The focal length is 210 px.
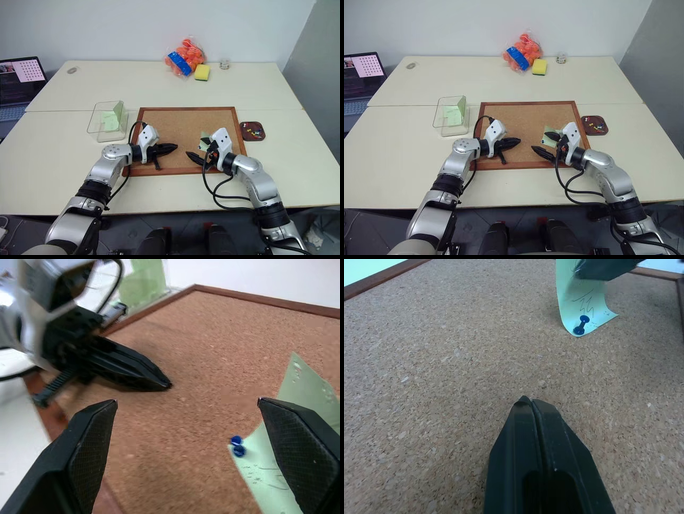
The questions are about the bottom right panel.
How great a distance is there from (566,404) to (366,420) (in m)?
0.101

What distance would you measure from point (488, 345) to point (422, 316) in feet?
0.208

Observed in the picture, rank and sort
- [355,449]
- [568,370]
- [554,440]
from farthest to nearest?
1. [568,370]
2. [355,449]
3. [554,440]

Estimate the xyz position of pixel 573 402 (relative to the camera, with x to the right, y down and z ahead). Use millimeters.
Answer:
(31, 8, 113)

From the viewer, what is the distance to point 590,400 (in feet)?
0.374

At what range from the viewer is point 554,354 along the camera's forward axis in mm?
137

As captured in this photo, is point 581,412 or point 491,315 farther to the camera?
point 491,315

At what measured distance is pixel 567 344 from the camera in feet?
0.472

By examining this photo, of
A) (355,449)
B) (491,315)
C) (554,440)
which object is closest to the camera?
(554,440)

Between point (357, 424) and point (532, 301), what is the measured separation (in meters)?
0.153

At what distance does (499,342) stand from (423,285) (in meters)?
0.111

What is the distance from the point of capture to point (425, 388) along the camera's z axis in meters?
0.115

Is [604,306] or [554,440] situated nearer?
[554,440]

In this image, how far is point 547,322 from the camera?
0.160m

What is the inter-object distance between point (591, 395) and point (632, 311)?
108mm

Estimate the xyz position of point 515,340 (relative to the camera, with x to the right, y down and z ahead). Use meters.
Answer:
(0.001, -0.033, 0.145)

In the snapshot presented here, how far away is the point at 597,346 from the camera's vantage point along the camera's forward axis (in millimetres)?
144

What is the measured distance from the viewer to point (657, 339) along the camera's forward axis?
151 mm

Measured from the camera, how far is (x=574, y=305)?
154 mm

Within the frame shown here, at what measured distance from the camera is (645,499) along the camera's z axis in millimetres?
83

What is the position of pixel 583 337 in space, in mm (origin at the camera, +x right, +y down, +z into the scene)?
(49, -36, 150)

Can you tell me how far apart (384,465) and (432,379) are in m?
0.050

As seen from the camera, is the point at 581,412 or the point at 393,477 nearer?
the point at 393,477
